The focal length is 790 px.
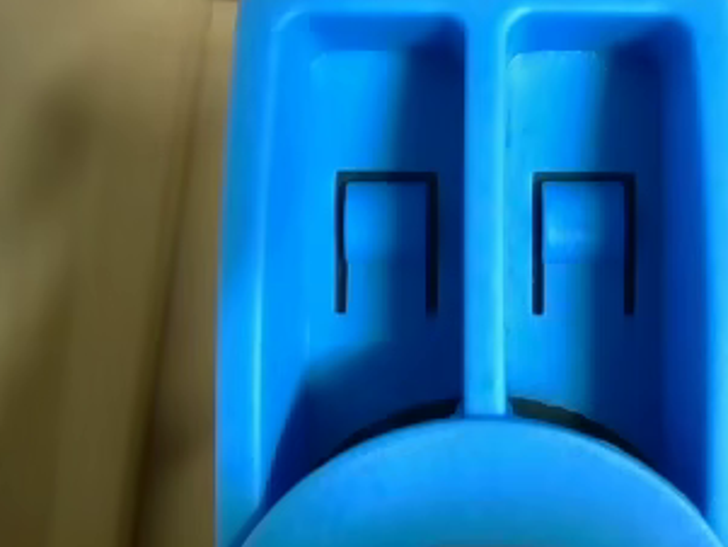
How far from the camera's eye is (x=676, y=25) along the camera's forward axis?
7.6 cm

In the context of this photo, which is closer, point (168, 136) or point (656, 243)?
point (656, 243)

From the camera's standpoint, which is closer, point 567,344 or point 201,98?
point 567,344

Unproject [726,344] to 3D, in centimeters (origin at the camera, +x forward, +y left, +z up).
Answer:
(7.0, -3.4, -0.7)

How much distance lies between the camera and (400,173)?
0.275ft

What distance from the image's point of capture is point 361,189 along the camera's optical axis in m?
0.09

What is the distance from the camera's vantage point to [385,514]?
0.07m

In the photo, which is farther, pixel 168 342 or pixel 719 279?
pixel 168 342

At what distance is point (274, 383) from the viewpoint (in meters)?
0.08

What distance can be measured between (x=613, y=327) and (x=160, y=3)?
5.79 inches

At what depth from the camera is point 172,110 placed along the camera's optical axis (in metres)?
0.20

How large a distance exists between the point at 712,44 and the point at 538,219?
2.4 cm

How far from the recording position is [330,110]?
0.283 ft

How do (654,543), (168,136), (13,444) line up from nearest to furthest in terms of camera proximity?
(654,543)
(13,444)
(168,136)

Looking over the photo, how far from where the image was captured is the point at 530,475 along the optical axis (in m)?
0.07

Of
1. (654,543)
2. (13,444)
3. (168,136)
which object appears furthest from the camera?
(168,136)

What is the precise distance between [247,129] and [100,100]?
0.10 m

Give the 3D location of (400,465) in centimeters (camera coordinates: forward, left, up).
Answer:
(7.0, -0.3, -1.7)

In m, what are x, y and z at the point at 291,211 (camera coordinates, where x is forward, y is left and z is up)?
(0.083, 0.007, 0.006)

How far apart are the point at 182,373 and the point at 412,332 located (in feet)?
0.47

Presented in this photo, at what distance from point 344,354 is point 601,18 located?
0.04 m

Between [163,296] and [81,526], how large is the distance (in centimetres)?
6.0

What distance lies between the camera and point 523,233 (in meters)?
0.08
